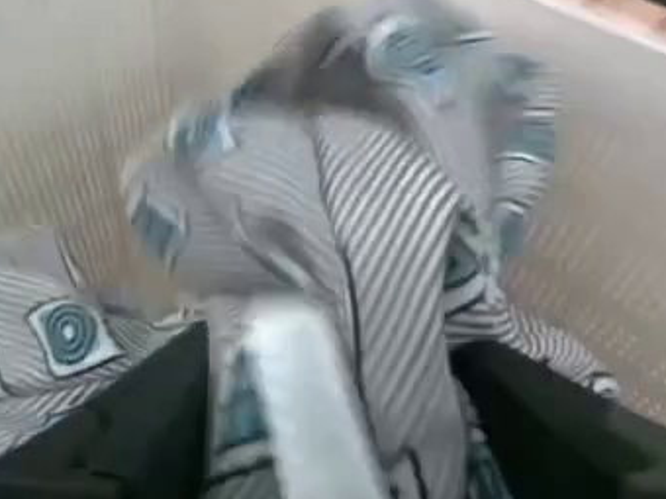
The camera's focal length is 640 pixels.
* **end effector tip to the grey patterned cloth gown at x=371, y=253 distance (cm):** 2
